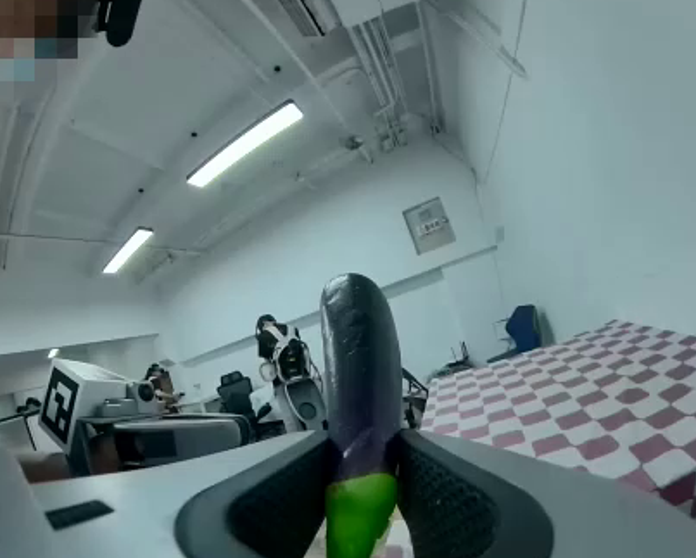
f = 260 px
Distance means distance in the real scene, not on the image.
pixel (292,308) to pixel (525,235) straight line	9.3 feet
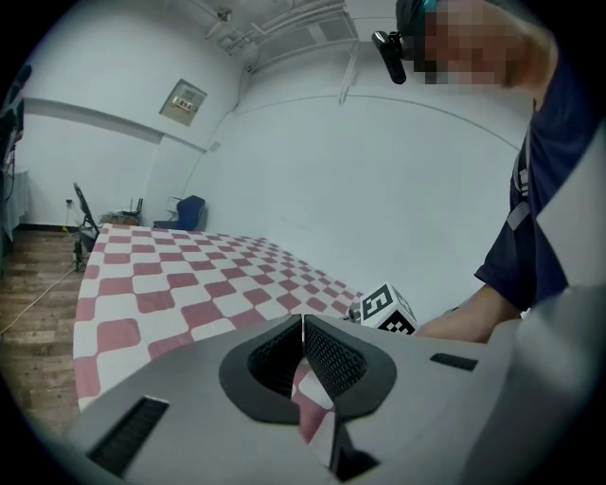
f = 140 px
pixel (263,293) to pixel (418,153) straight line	3.6 feet
